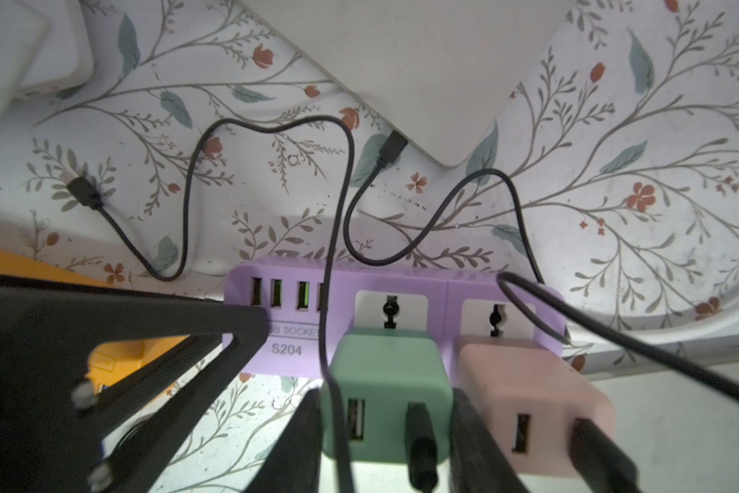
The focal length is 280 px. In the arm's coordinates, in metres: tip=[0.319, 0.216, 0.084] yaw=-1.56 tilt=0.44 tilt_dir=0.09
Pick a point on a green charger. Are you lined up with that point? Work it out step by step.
Green charger: at (387, 368)
Going straight down, the gripper lands at: (386, 408)
Gap right in the image ≈ 0.000 m
Gap up in the image ≈ 0.014 m
Image right, in the arm's axes = (cos(yaw), sin(yaw)) = (cos(-1.56), sin(-1.56)) = (0.011, -1.000)
Image up, in the arm's axes = (-sin(yaw), cos(yaw)) = (1.000, 0.011)
Move = gap right × image right + gap up × image up = 0.000 × (0.011, -1.000) + 0.014 × (1.000, 0.011) = (0.014, 0.000) m
Target = tip + move = (0.319, 0.216) + (0.014, 0.000) = (0.333, 0.216) m
Length of the move = √(0.014² + 0.000²) = 0.014 m
Lined up (within 0.02 m)? 0.014 < 0.02, so yes
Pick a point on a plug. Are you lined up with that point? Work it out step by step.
Plug: at (530, 396)
Going straight down, the gripper lands at: (386, 408)
Gap right in the image ≈ 0.046 m
Gap up in the image ≈ 0.007 m
Image right, in the arm's axes = (cos(yaw), sin(yaw)) = (cos(-1.56), sin(-1.56)) = (0.011, -1.000)
Image up, in the arm's axes = (-sin(yaw), cos(yaw)) = (1.000, 0.011)
Move = gap right × image right + gap up × image up = 0.046 × (0.011, -1.000) + 0.007 × (1.000, 0.011) = (0.008, -0.046) m
Target = tip + move = (0.319, 0.216) + (0.008, -0.046) = (0.327, 0.170) m
Length of the move = √(0.008² + (-0.046)²) = 0.047 m
Lined up (within 0.02 m)? 0.047 ≥ 0.02, so no
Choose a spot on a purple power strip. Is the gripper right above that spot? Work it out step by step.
Purple power strip: at (289, 352)
Going straight down, the gripper lands at: (386, 408)
Gap right in the image ≈ -0.047 m
Gap up in the image ≈ 0.004 m
Image right, in the arm's axes = (cos(yaw), sin(yaw)) = (cos(-1.56), sin(-1.56)) = (0.011, -1.000)
Image up, in the arm's axes = (-sin(yaw), cos(yaw)) = (1.000, 0.011)
Move = gap right × image right + gap up × image up = -0.047 × (0.011, -1.000) + 0.004 × (1.000, 0.011) = (0.003, 0.047) m
Target = tip + move = (0.319, 0.216) + (0.003, 0.047) = (0.322, 0.263) m
Length of the move = √(0.003² + 0.047²) = 0.047 m
Lined up (within 0.02 m)? 0.047 ≥ 0.02, so no
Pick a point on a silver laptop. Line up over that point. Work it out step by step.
Silver laptop: at (432, 61)
Going straight down, the gripper lands at: (386, 408)
Gap right in the image ≈ 0.021 m
Gap up in the image ≈ 0.140 m
Image right, in the arm's axes = (cos(yaw), sin(yaw)) = (cos(-1.56), sin(-1.56)) = (0.011, -1.000)
Image up, in the arm's axes = (-sin(yaw), cos(yaw)) = (1.000, 0.011)
Move = gap right × image right + gap up × image up = 0.021 × (0.011, -1.000) + 0.140 × (1.000, 0.011) = (0.140, -0.019) m
Target = tip + move = (0.319, 0.216) + (0.140, -0.019) = (0.459, 0.197) m
Length of the move = √(0.140² + (-0.019)²) = 0.141 m
Lined up before moving (within 0.02 m)? 0.141 ≥ 0.02, so no
